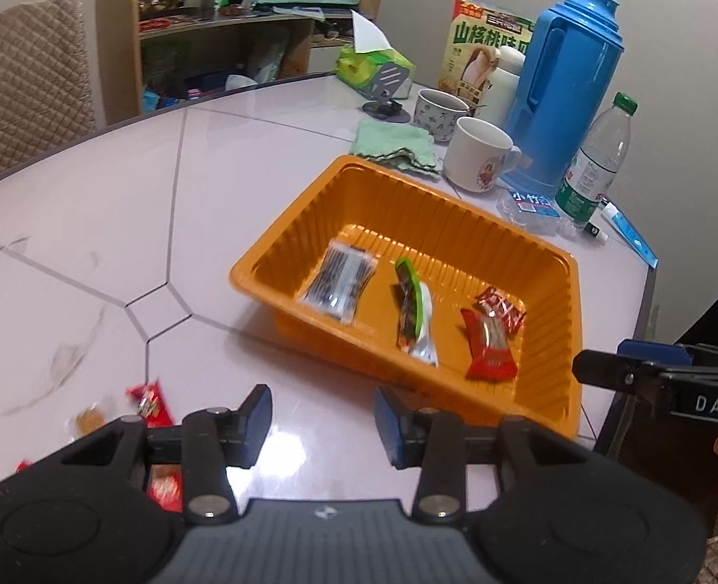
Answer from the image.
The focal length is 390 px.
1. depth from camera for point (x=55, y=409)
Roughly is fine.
22 centimeters
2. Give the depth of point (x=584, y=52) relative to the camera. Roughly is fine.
40 centimeters
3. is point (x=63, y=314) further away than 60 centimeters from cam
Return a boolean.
false
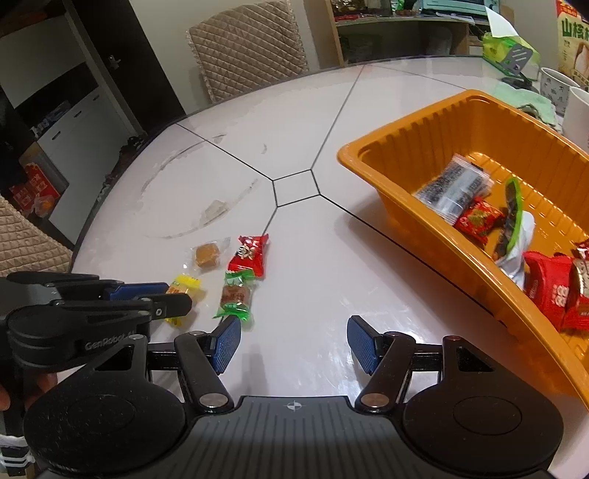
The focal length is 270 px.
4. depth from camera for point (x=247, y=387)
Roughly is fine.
18 centimeters
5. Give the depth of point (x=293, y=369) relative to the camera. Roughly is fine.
18 centimeters
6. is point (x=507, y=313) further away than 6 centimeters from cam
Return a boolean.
true
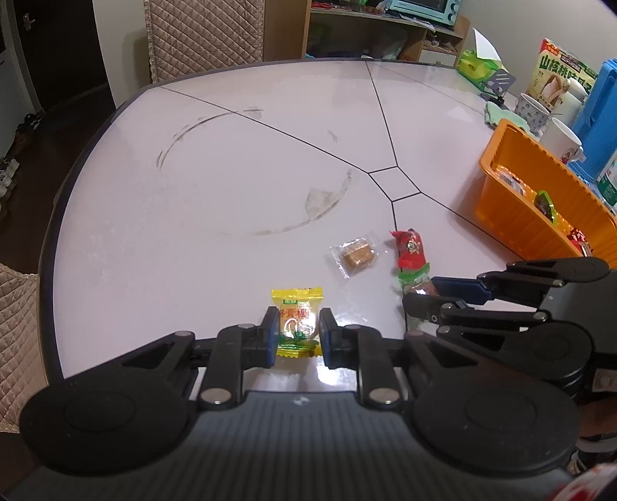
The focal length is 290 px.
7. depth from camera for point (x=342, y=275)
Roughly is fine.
23 centimeters
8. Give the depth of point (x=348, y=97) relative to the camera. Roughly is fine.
41 centimeters
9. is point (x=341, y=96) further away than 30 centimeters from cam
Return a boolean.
true
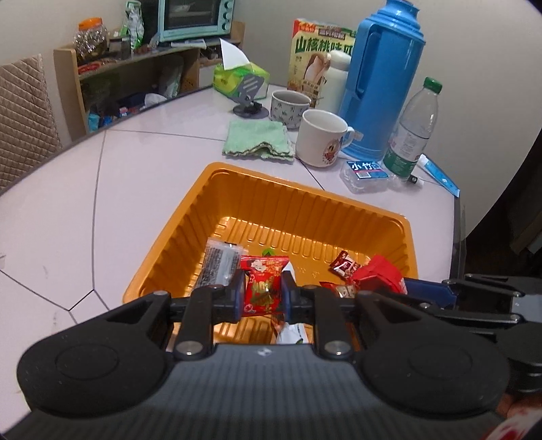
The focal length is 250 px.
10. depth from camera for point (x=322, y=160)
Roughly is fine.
43 centimeters
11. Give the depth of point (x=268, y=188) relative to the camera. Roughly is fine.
31 centimeters
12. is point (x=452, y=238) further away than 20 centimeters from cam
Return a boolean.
true
